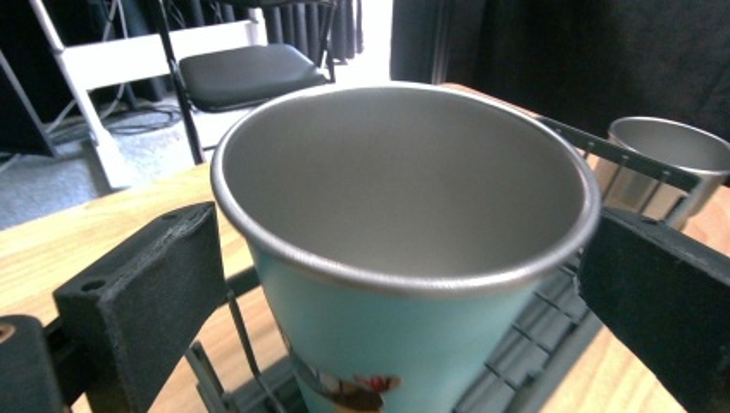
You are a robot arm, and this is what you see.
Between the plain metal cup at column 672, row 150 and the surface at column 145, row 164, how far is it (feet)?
5.3 ft
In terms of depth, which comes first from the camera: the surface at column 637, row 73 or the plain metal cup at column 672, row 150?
the plain metal cup at column 672, row 150
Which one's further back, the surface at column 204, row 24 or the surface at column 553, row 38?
the surface at column 204, row 24
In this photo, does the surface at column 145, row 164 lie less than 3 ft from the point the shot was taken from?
nope
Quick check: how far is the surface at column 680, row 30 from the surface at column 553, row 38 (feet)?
1.1 ft
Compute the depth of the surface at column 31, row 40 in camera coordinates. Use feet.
4.5 ft
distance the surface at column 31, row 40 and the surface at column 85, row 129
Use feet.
1.2 ft
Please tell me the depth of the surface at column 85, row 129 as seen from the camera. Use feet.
5.3 ft
